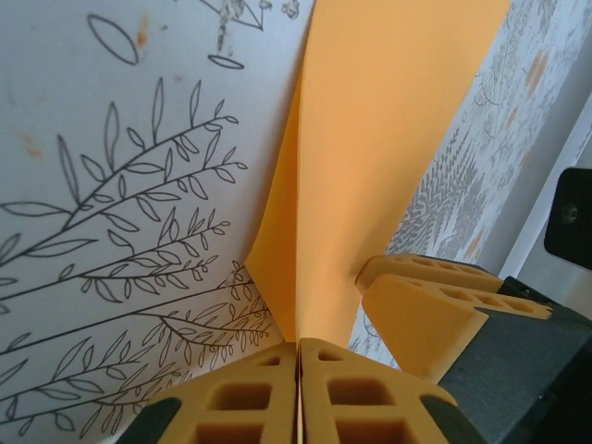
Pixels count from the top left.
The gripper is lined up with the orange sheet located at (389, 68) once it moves 2.5 centimetres to the right and 6.7 centimetres up.
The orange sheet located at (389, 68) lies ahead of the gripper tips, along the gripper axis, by 4.3 centimetres.
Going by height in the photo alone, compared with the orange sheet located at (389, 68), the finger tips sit lower.
